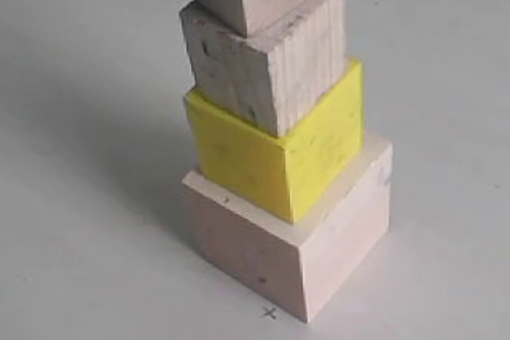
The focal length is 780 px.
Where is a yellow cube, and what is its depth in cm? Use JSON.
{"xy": [281, 173], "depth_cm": 36.5}
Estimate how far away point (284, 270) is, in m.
0.419
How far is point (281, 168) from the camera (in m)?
0.361
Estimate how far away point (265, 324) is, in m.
0.458
